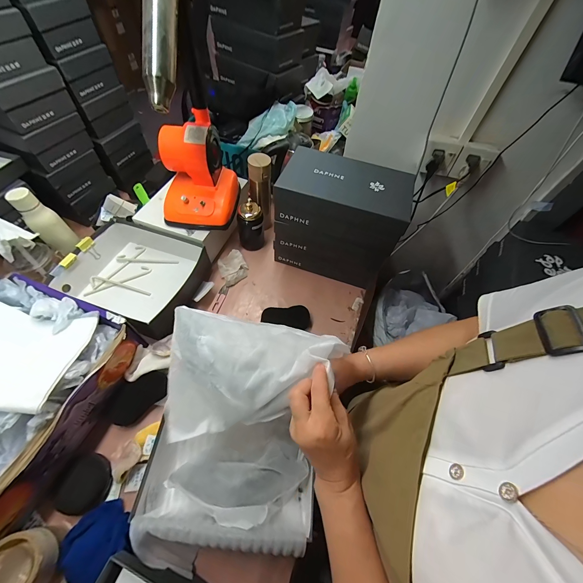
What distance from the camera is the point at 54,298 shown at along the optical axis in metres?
0.561

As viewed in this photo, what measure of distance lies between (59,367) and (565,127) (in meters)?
1.204

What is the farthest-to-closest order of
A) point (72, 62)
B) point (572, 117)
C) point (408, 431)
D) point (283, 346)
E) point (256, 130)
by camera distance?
point (256, 130)
point (72, 62)
point (572, 117)
point (283, 346)
point (408, 431)

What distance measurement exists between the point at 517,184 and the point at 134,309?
1143 mm

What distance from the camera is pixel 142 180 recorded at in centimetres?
95.5

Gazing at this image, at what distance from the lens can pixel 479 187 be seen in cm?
76.8

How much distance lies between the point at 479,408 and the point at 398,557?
0.452 ft

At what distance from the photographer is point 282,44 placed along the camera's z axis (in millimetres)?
863

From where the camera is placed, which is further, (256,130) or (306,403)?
(256,130)

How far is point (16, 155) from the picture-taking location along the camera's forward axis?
2.258 ft

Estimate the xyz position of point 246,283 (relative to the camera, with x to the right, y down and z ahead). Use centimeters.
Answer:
(-13.3, -2.5, 79.4)

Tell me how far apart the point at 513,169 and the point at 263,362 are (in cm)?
85.6

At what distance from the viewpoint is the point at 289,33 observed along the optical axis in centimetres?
88.0

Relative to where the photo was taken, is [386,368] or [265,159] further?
[265,159]

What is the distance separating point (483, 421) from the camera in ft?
0.713

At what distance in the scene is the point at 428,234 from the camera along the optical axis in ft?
3.075

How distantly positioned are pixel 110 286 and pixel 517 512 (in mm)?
876

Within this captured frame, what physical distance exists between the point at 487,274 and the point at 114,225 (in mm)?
1193

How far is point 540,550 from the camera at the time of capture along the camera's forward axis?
0.503 ft

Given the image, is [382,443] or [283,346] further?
[283,346]

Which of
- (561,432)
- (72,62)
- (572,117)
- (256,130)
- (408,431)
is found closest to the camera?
(561,432)

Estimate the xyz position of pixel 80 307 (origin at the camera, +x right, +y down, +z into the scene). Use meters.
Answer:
(-0.439, 0.034, 0.555)

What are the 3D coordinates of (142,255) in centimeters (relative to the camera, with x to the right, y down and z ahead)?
(-45.1, -10.9, 80.5)
